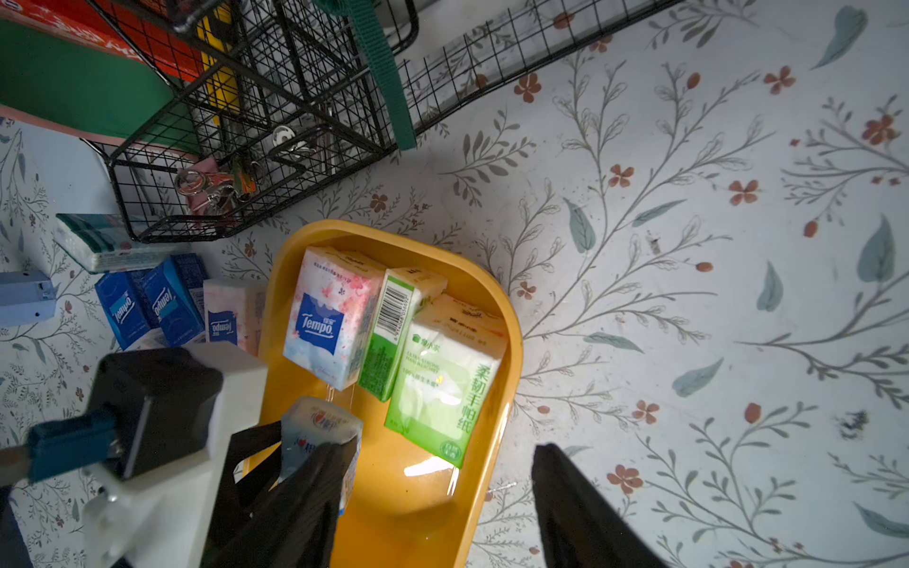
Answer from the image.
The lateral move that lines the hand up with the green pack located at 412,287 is 1.9 centimetres to the left.
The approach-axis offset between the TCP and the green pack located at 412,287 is 10.6 centimetres.
